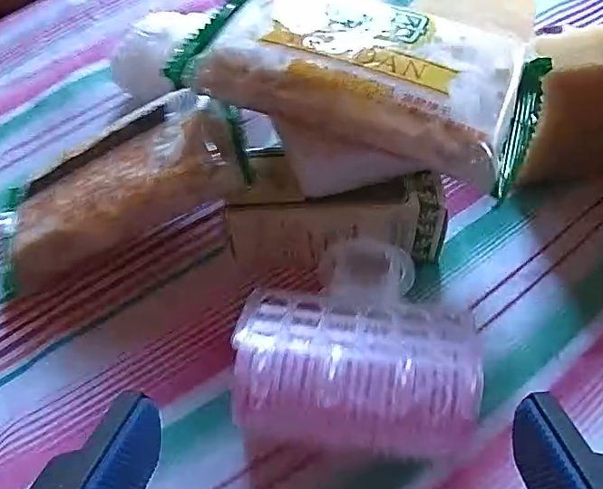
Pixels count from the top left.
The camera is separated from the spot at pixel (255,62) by 15.7 cm.
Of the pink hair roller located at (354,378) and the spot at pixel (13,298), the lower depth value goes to the pink hair roller located at (354,378).
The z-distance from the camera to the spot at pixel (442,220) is 17.8 cm.
